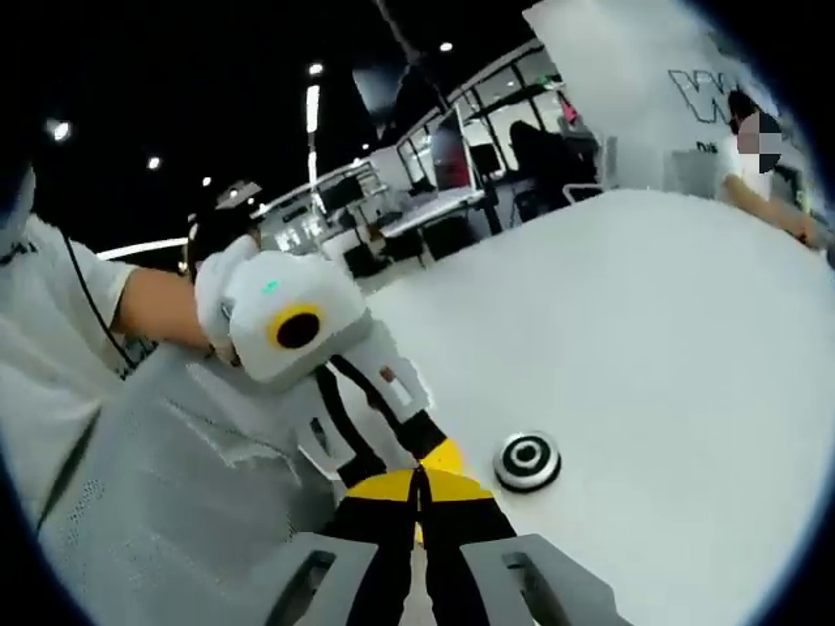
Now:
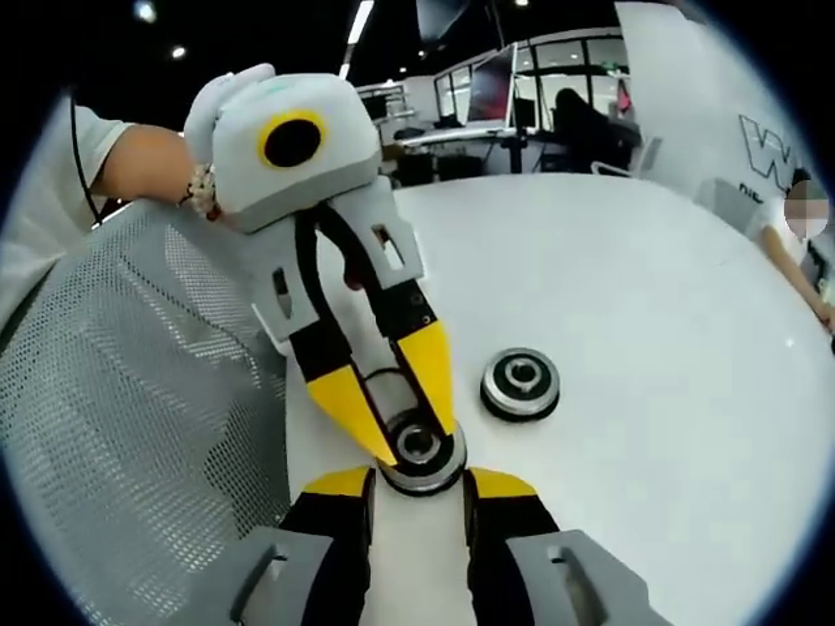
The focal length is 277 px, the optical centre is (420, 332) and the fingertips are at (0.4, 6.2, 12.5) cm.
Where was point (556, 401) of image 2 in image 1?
[559, 466]
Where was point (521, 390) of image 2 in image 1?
[527, 468]
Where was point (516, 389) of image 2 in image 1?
[522, 468]
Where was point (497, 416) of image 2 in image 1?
[512, 491]
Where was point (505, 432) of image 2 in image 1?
[520, 502]
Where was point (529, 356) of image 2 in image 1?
[529, 438]
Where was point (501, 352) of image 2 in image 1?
[506, 440]
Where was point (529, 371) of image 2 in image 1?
[530, 451]
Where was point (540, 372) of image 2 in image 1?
[540, 449]
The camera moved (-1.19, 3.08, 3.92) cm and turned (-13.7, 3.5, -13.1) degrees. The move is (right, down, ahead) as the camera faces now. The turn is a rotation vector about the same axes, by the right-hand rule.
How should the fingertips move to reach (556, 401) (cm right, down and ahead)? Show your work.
Match in image 1: (559, 466)
Lens distortion: too large to triangulate
Depth by eye: about 13.2 cm
Right of the camera: about 7.2 cm
Down from the camera: about 3.7 cm
Offset = (right, down, depth) - fingertips = (7.2, 3.7, 13.2) - (0.4, 6.2, 12.5) = (6.8, -2.5, 0.7) cm
Between the fingers? no
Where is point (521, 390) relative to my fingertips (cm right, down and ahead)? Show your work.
Match in image 1: (527, 468)
Lens distortion: too large to triangulate
Depth by eye: about 13.1 cm
Right of the camera: about 5.1 cm
Down from the camera: about 3.0 cm
Offset = (right, down, depth) - fingertips = (5.1, 3.0, 13.1) - (0.4, 6.2, 12.5) = (4.7, -3.2, 0.6) cm
Between the fingers? no
